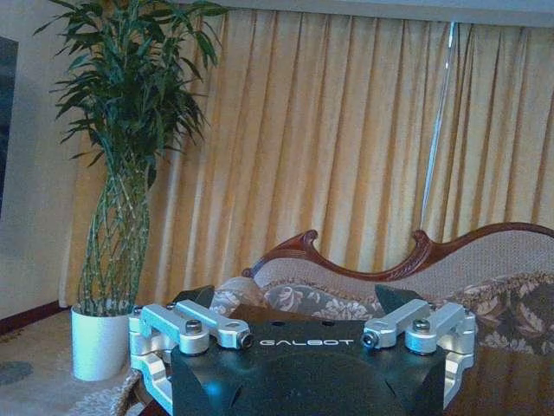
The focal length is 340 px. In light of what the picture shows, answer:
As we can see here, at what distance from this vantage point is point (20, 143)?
2045mm

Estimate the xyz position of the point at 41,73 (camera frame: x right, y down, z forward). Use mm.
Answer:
(-1495, -874, 2119)

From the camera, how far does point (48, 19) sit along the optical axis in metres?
2.059

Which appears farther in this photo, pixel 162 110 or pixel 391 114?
pixel 391 114

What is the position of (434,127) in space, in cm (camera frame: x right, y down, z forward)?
(102.8, -55.8, 223.8)

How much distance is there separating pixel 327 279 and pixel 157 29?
1606 millimetres

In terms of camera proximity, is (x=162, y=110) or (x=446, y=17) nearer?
(x=162, y=110)

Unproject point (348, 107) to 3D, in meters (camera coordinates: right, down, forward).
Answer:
(0.470, -0.708, 2.306)

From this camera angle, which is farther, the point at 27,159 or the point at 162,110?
the point at 27,159

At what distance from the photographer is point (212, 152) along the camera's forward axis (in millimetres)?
2415

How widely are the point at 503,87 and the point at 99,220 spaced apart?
8.502 ft

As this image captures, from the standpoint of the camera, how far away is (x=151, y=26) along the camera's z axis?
1781mm

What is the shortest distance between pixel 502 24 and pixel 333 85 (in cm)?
113.4

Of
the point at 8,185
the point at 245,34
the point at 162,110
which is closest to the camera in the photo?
the point at 162,110

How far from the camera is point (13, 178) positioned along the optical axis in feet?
6.657

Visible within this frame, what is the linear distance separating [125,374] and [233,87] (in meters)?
1.887

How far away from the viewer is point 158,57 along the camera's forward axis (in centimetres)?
191.1

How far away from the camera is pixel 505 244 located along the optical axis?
167.9 centimetres

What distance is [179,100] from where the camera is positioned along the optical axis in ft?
5.789

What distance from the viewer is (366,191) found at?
7.553 feet

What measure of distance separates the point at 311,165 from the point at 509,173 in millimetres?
1299

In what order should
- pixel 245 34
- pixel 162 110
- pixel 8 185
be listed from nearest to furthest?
pixel 162 110
pixel 8 185
pixel 245 34

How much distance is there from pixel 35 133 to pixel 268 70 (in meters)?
1.569
